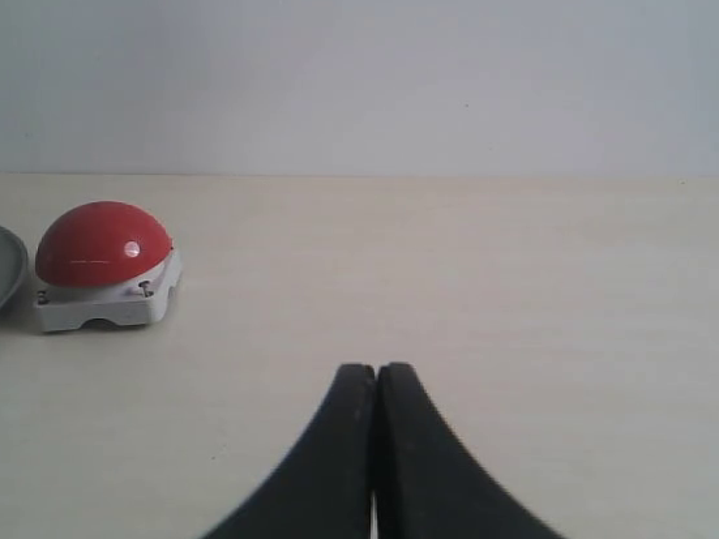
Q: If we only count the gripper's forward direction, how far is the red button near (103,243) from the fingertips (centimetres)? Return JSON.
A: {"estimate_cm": 32.7}
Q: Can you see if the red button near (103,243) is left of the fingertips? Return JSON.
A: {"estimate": true}
